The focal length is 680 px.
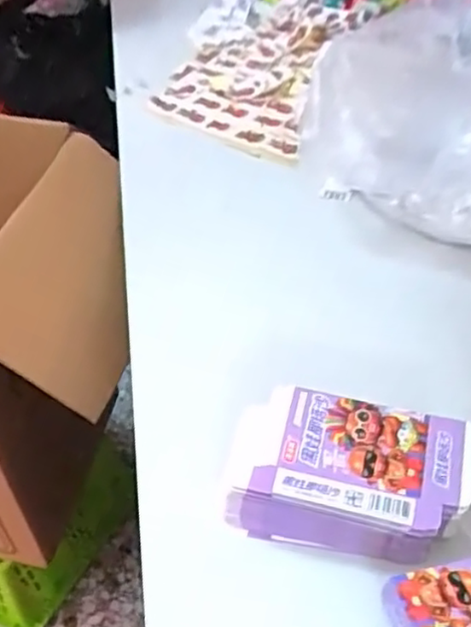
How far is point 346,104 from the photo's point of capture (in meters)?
0.640

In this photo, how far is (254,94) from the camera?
83.4cm

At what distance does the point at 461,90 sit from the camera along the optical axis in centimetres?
61.7

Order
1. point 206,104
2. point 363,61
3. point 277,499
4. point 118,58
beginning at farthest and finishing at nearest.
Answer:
point 118,58 > point 206,104 > point 363,61 > point 277,499

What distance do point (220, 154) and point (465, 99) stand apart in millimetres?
277

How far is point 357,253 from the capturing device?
0.724m

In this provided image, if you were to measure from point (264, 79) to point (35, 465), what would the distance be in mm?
566

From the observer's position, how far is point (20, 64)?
3.494 ft

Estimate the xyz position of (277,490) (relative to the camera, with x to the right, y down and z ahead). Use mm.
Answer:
(26, 111, 413)

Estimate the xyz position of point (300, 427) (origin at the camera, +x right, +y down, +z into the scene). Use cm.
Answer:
(4.3, 7.7, 44.4)

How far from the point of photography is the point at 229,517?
1.419 ft

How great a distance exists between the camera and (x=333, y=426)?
0.444 m

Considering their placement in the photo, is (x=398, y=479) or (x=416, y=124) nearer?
(x=398, y=479)

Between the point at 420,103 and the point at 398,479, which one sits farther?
the point at 420,103

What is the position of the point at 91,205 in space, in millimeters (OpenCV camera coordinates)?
(-148, -105, 716)

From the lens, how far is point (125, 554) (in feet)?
3.637

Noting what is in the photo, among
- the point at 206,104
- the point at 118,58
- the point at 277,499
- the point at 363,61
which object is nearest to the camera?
the point at 277,499

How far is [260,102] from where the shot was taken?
82.7 cm

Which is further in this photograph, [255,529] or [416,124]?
[416,124]

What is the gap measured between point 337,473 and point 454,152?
0.335m

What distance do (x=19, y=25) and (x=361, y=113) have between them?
2.039 ft

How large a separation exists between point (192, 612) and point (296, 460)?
0.464 ft

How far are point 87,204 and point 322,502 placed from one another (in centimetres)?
42.9
